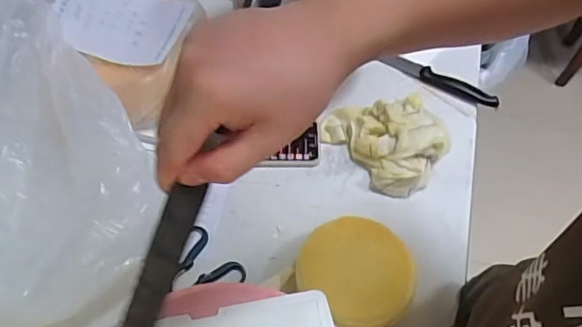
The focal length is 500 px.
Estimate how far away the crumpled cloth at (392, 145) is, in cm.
72.4
